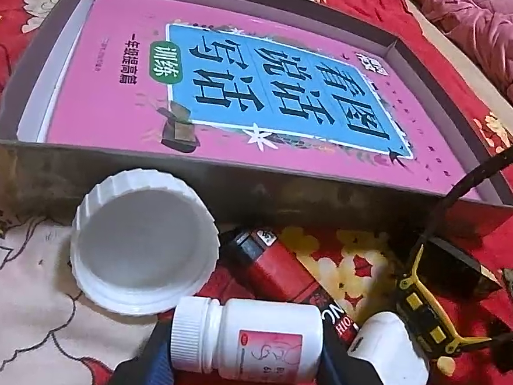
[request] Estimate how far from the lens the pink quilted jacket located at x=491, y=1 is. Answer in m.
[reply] About 0.610 m.
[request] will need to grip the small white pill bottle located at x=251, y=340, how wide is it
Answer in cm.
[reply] About 2.5 cm.
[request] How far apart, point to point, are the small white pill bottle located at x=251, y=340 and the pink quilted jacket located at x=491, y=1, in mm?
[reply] About 1035 mm.
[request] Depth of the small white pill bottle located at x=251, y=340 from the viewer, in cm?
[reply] About 10.2 cm.
